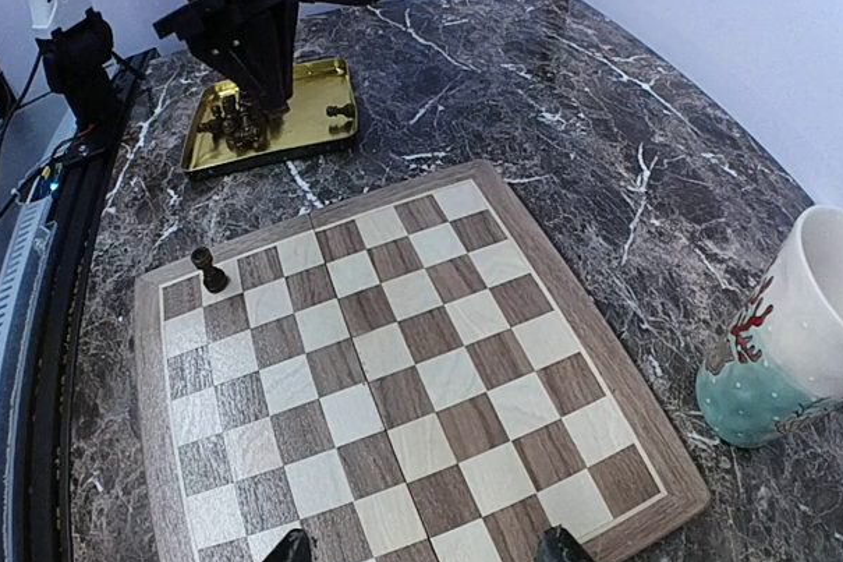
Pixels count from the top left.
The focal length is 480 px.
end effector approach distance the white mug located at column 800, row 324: 88 millimeters
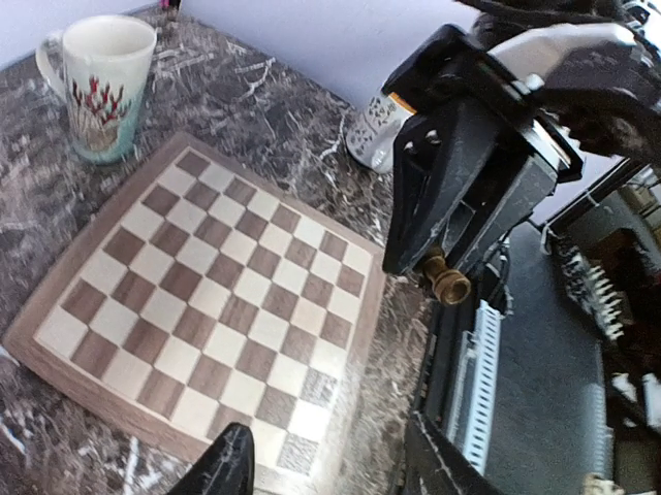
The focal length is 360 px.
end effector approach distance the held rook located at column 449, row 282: 52 millimeters
